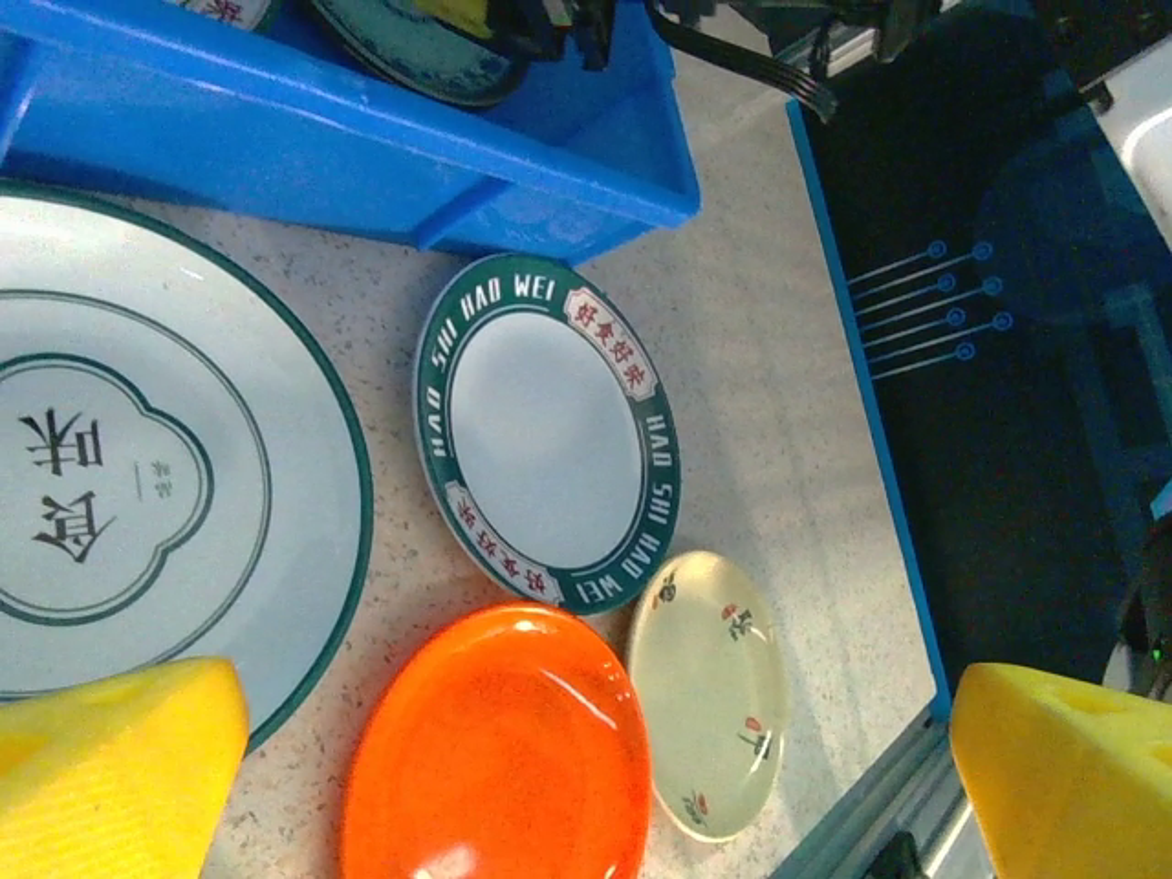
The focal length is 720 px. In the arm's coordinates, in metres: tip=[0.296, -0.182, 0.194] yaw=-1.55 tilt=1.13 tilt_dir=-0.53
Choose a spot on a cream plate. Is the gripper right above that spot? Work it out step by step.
Cream plate: at (705, 669)
Going straight down, the gripper lands at: (138, 717)
Offset right in the image ≈ 0.294 m
Offset up in the image ≈ 0.037 m
Image right, in the arm's axes = (cos(yaw), sin(yaw)) = (cos(-1.55), sin(-1.55)) = (0.021, -1.000)
Image up, in the arm's axes = (-sin(yaw), cos(yaw)) = (1.000, 0.021)
Move = offset right × image right + offset up × image up = 0.294 × (0.021, -1.000) + 0.037 × (1.000, 0.021) = (0.043, -0.293) m
New position = tip + move = (0.296, -0.182) + (0.043, -0.293) = (0.339, -0.475) m
Distance to move = √(0.043² + (-0.293)²) = 0.296 m
Lined up (within 0.02 m)? 0.296 ≥ 0.02, so no
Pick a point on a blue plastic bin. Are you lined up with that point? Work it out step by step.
Blue plastic bin: at (149, 99)
Going straight down, the gripper lands at: (138, 717)
Offset right in the image ≈ -0.053 m
Offset up in the image ≈ 0.151 m
Image right, in the arm's axes = (cos(yaw), sin(yaw)) = (cos(-1.55), sin(-1.55)) = (0.021, -1.000)
Image up, in the arm's axes = (-sin(yaw), cos(yaw)) = (1.000, 0.021)
Move = offset right × image right + offset up × image up = -0.053 × (0.021, -1.000) + 0.151 × (1.000, 0.021) = (0.150, 0.056) m
New position = tip + move = (0.296, -0.182) + (0.150, 0.056) = (0.446, -0.126) m
Distance to move = √(0.150² + 0.056²) = 0.160 m
Lined up (within 0.02 m)? 0.160 ≥ 0.02, so no
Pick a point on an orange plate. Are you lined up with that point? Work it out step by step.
Orange plate: at (502, 764)
Going straight down, the gripper lands at: (138, 717)
Offset right in the image ≈ 0.142 m
Offset up in the image ≈ -0.013 m
Image right, in the arm's axes = (cos(yaw), sin(yaw)) = (cos(-1.55), sin(-1.55)) = (0.021, -1.000)
Image up, in the arm's axes = (-sin(yaw), cos(yaw)) = (1.000, 0.021)
Move = offset right × image right + offset up × image up = 0.142 × (0.021, -1.000) + (-0.013) × (1.000, 0.021) = (-0.010, -0.142) m
New position = tip + move = (0.296, -0.182) + (-0.010, -0.142) = (0.286, -0.324) m
Distance to move = √((-0.010)² + (-0.142)²) = 0.142 m
Lined up (within 0.02 m)? 0.142 ≥ 0.02, so no
